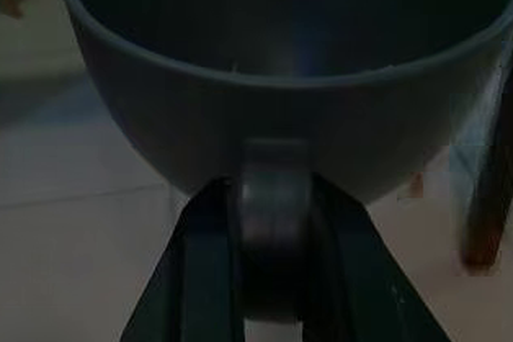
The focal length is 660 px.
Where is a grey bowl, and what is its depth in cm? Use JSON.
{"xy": [293, 28], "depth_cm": 17.2}
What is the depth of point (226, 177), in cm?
10.6
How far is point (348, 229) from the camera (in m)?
0.084
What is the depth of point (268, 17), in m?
0.172
